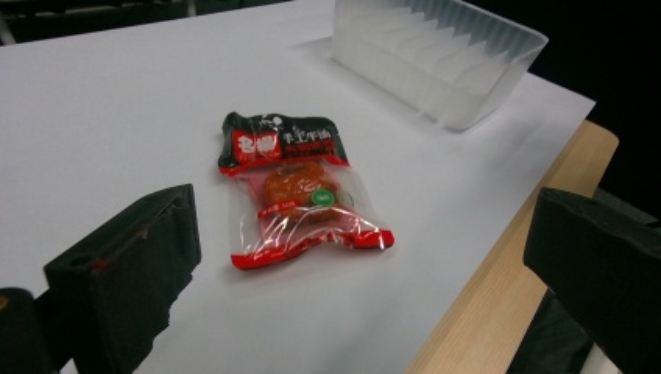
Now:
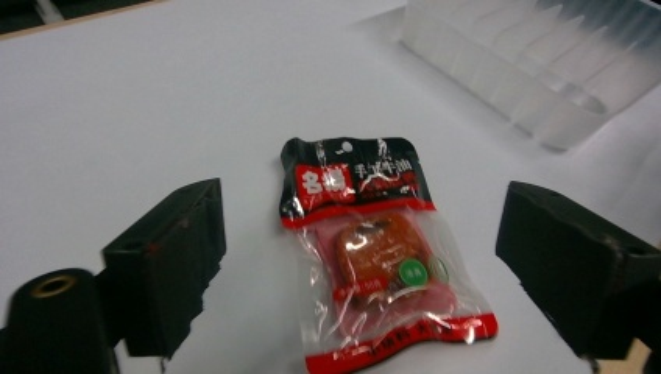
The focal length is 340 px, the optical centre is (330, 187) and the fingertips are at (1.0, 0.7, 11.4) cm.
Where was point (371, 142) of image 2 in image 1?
[299, 119]
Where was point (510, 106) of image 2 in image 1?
[416, 99]
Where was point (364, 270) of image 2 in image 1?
[282, 196]
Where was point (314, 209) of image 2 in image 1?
[247, 162]
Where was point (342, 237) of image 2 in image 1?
[268, 179]
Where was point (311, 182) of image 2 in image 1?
[246, 145]
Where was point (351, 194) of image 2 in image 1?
[279, 153]
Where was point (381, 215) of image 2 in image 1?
[301, 165]
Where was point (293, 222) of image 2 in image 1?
[230, 171]
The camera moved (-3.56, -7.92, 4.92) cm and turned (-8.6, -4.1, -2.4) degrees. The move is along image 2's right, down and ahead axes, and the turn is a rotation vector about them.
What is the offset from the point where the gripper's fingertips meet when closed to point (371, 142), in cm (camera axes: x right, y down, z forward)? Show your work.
Match in image 1: (299, 119)
Lens distortion: small
With the camera's turn undone = (299, 119) rotated by (8.6, 4.1, 2.4) degrees = (327, 63)
Parallax in y = 63 - 142 = -79 px
Pixels from centre = 63 - 187 = -124 px
Depth = (focal length * move down - pixels from centre * move ahead) / parallax = (340 * (-7.92) - (-124) * 4.92) / (-79) = (-2692.8 - (-610.08)) / (-79) = -2082.72 / (-79) = 26.4 cm
Right of the camera = (x - centre x) * depth / focal length = (371 - 330) * 26.4 / 340 = 3.2 cm
Down from the camera = (y - centre y) * depth / focal length = (142 - 187) * 26.4 / 340 = -3.5 cm
From the fingertips = (right, down, depth) - fingertips = (3.2, -3.5, 26.4) - (1.0, 0.7, 11.4) = (2.2, -4.2, 15.0) cm
Between the fingers? no
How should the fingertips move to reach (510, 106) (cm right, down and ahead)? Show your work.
Match in image 1: (416, 99)
Lens distortion: small
With the camera's turn undone = (416, 99) rotated by (8.6, 4.1, 2.4) degrees = (453, 44)
Parallax in y = 44 - 106 = -62 px
Pixels from centre = 44 - 187 = -143 px
Depth = (focal length * move down - pixels from centre * move ahead) / parallax = (340 * (-7.92) - (-143) * 4.92) / (-62) = (-2692.8 - (-703.56)) / (-62) = -1989.24 / (-62) = 32.1 cm
Right of the camera = (x - centre x) * depth / focal length = (510 - 330) * 32.1 / 340 = 17.0 cm
Down from the camera = (y - centre y) * depth / focal length = (106 - 187) * 32.1 / 340 = -7.6 cm
From the fingertips = (right, down, depth) - fingertips = (17.0, -7.6, 32.1) - (1.0, 0.7, 11.4) = (16.0, -8.3, 20.7) cm
Between the fingers? no
